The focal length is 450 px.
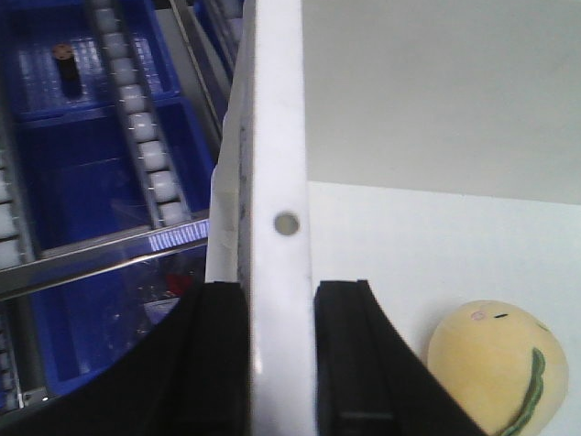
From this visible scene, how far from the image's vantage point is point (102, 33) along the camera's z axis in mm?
577

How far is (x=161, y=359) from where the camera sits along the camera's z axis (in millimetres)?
78

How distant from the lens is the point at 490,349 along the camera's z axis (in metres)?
0.26

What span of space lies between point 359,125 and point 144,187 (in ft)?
0.85

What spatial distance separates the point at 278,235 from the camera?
0.10m

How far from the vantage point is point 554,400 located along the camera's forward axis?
25.3cm

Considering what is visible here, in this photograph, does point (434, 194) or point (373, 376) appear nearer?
point (373, 376)

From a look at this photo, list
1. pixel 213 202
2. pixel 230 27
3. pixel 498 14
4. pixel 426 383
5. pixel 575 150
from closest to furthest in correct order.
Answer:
pixel 426 383 < pixel 498 14 < pixel 213 202 < pixel 575 150 < pixel 230 27

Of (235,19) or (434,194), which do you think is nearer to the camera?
(434,194)

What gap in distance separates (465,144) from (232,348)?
27.8cm

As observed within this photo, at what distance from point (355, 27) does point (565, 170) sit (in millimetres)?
236

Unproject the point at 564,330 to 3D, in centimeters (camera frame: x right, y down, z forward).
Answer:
(20.4, 8.3, 34.8)

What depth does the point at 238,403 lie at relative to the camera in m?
0.07

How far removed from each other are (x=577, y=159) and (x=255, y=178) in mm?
334

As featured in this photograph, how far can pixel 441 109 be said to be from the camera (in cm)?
28.2

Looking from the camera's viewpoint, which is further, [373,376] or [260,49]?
[260,49]

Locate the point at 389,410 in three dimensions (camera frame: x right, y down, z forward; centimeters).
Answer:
(1.5, 2.9, 7.0)

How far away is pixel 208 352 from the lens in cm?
8.5

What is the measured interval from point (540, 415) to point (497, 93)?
179 mm

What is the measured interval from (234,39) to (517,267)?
48.6 cm

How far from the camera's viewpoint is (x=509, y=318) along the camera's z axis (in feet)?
0.88

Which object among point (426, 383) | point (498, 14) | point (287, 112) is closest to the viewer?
point (426, 383)

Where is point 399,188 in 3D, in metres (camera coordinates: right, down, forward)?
(0.090, -0.025, 0.377)
